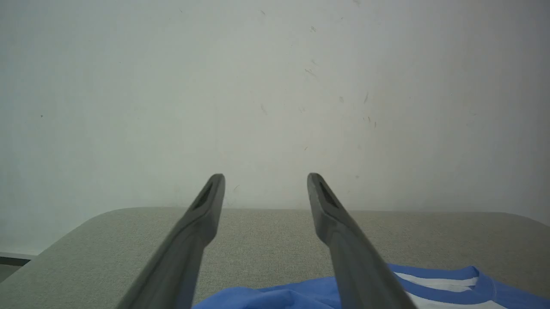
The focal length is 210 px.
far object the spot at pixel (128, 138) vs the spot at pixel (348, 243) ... The spot at pixel (128, 138)
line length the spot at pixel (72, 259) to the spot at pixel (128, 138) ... 34.1 cm
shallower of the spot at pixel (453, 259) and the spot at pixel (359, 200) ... The spot at pixel (453, 259)
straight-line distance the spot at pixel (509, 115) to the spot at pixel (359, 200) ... 46.9 cm
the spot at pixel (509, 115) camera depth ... 54.3 cm
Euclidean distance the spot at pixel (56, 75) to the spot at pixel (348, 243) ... 80.2 cm
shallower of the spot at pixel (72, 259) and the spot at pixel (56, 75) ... The spot at pixel (72, 259)
